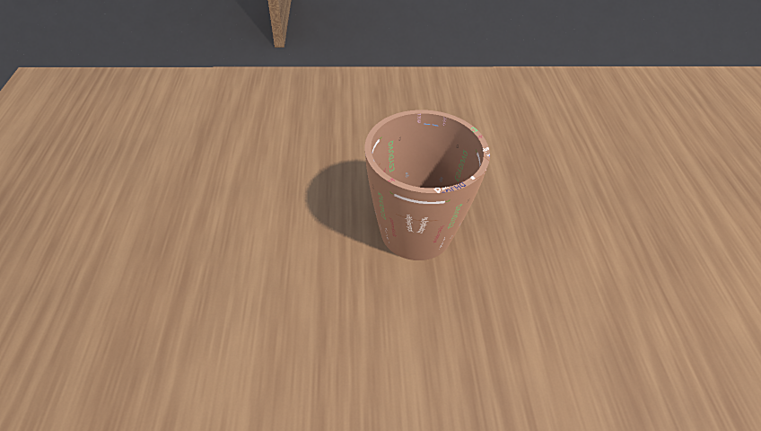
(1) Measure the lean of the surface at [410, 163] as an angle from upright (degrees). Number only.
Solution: 9
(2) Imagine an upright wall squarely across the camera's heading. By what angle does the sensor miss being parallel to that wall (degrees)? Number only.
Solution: 49
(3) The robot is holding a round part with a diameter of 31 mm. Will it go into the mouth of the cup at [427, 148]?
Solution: Yep.
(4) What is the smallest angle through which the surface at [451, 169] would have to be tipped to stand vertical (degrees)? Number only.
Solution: 9
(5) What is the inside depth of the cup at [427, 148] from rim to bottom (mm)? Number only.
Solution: 61
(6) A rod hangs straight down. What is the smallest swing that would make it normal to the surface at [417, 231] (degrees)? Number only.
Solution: 81
